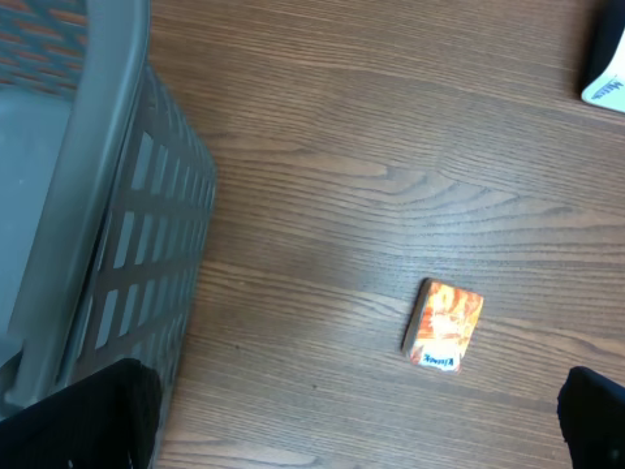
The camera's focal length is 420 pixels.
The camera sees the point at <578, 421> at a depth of 3.3 inches.
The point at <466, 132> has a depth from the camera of 15.7 inches.
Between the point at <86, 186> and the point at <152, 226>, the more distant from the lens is the point at <152, 226>.
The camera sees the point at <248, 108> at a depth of 16.2 inches.
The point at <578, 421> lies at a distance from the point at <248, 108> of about 15.1 inches.
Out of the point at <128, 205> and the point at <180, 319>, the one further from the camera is the point at <180, 319>.
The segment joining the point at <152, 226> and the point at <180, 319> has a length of 5.7 inches.
